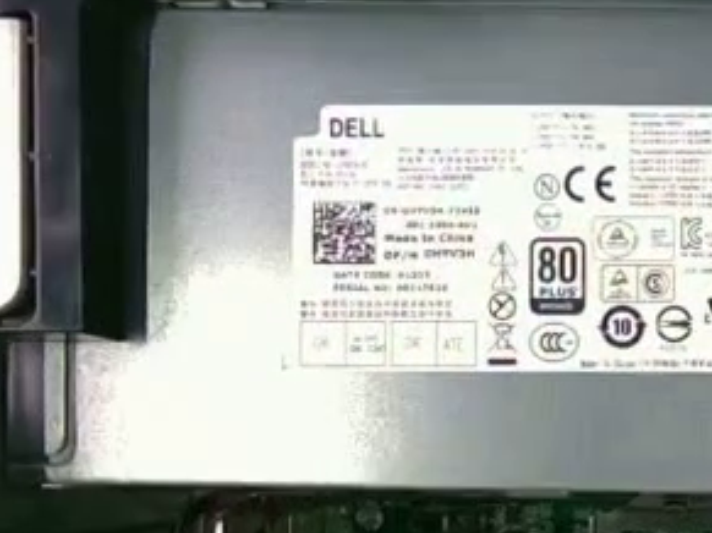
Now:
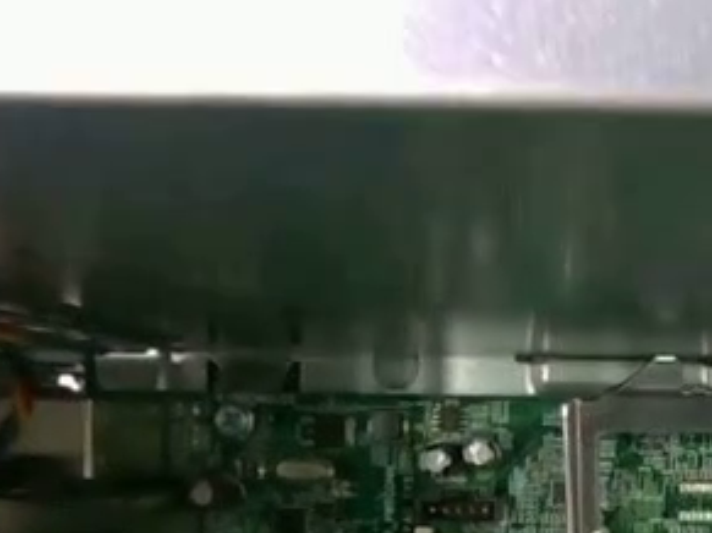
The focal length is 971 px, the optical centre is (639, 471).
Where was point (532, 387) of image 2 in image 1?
[565, 492]
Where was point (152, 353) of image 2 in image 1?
hidden
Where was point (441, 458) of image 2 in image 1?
out of view
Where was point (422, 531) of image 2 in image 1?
out of view
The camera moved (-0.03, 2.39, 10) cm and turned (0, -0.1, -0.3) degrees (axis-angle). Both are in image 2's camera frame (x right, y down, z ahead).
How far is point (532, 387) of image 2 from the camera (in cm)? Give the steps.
Same point in image 1: (565, 492)
Lens distortion: small
Without the rotation = (565, 492) rotated by (0, 0.1, 0.3) degrees = (567, 492)
Parallax in y = 492 - 387 = 105 px
Pixels from centre = 492 - 471 = 21 px
Depth = (focal length * move down - pixels from centre * move ahead) / parallax = (971 * 2.39 - 21 * 10) / 105 = (2320.69 - 210) / 105 = 2110.69 / 105 = 20.1 cm
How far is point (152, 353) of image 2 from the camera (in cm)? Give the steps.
Same point in image 1: hidden, so can't triangulate
Depth: about 20.2 cm
